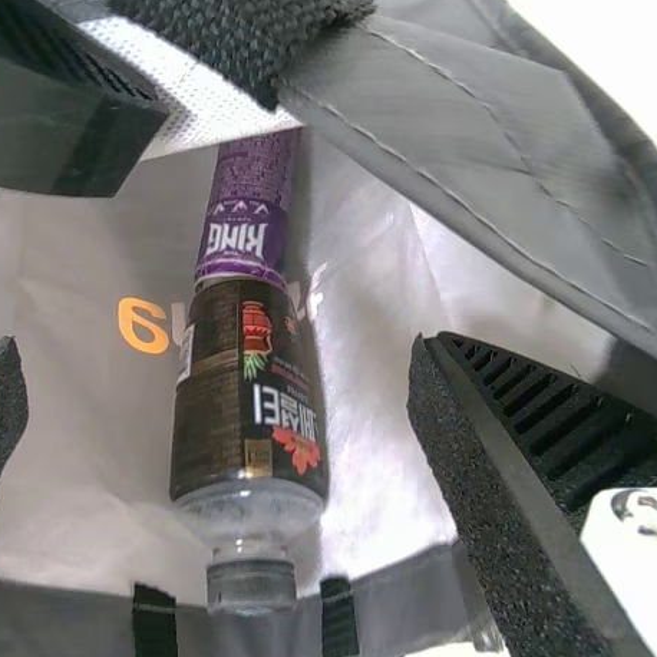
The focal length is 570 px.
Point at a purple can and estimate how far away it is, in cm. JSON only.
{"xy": [243, 244], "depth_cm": 31.8}
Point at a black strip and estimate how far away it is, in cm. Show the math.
Pixel: (152, 606)
Opposite edges: (132, 621), (175, 621)
Size in pixels = 175 - 132 = 43 px
True size ≈ 1.8 cm
Depth = focal length × true size / size in pixels = 570 × 1.8 / 43 = 23.9 cm
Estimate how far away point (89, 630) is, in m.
0.209
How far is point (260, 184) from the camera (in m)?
0.339
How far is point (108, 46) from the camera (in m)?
0.107
